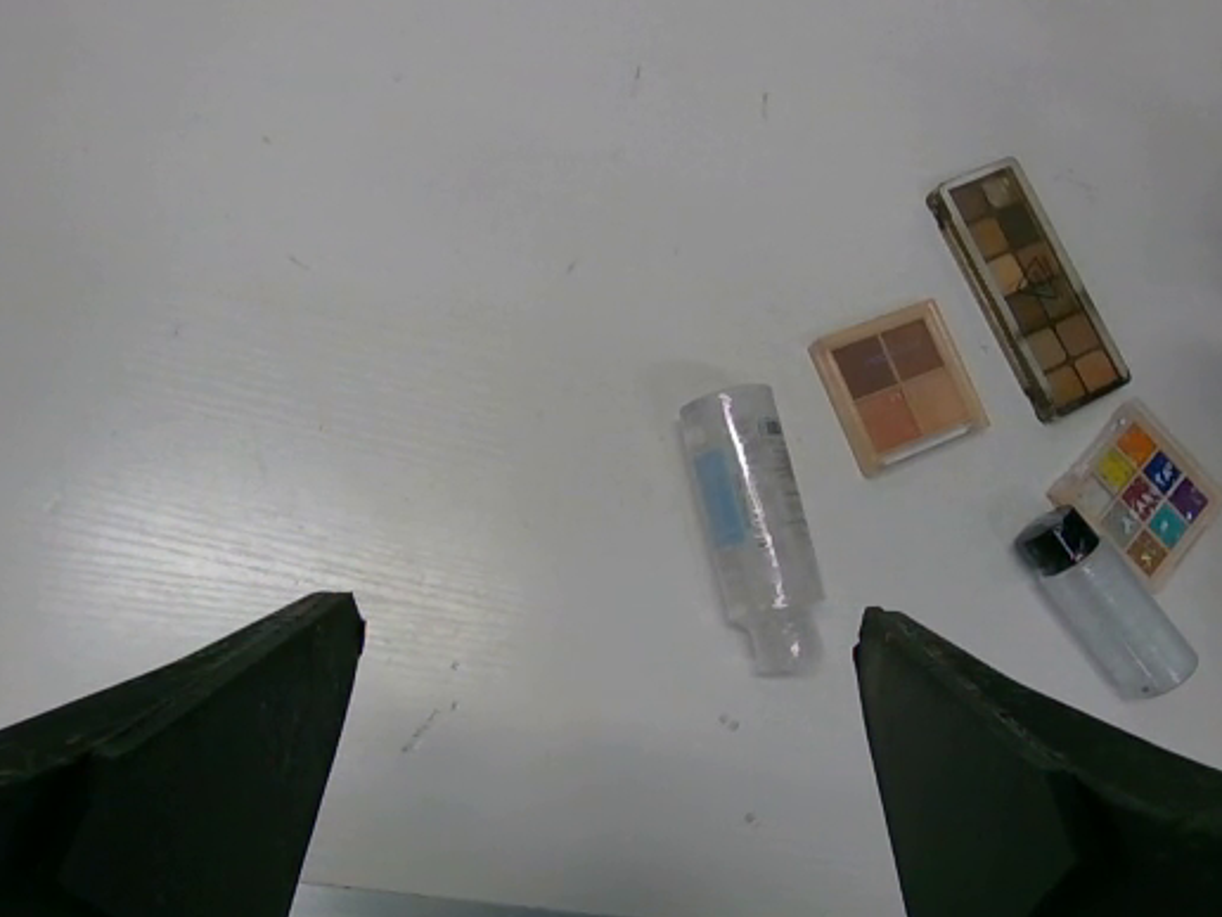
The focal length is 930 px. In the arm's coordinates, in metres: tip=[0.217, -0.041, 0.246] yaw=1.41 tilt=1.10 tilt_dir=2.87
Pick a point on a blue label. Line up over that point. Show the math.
Blue label: pixel (723, 501)
Going straight down, the gripper lands at: (494, 672)
Gap right in the image ≈ 0.089 m
Gap up in the image ≈ 0.070 m
Image right, in the arm's axes = (cos(yaw), sin(yaw)) = (cos(1.41), sin(1.41)) = (0.160, 0.987)
Image up, in the arm's axes = (-sin(yaw), cos(yaw)) = (-0.987, 0.160)
Move = gap right * image right + gap up * image up = 0.089 * (0.160, 0.987) + 0.070 * (-0.987, 0.160) = (-0.055, 0.099) m
Goal = tip + move = (0.217, -0.041) + (-0.055, 0.099) = (0.162, 0.058) m
Distance to move = sqrt((-0.055)^2 + 0.099^2) = 0.113 m
Lined up to begin with (within 0.02 m)? 0.113 >= 0.02, so no
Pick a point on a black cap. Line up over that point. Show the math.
Black cap: pixel (1057, 541)
Going straight down, the gripper lands at: (494, 672)
Gap right in the image ≈ 0.244 m
Gap up in the image ≈ 0.061 m
Image right, in the arm's axes = (cos(yaw), sin(yaw)) = (cos(1.41), sin(1.41)) = (0.160, 0.987)
Image up, in the arm's axes = (-sin(yaw), cos(yaw)) = (-0.987, 0.160)
Move = gap right * image right + gap up * image up = 0.244 * (0.160, 0.987) + 0.061 * (-0.987, 0.160) = (-0.021, 0.251) m
Goal = tip + move = (0.217, -0.041) + (-0.021, 0.251) = (0.196, 0.210) m
Distance to move = sqrt((-0.021)^2 + 0.251^2) = 0.252 m
Lined up to begin with (within 0.02 m)? 0.252 >= 0.02, so no
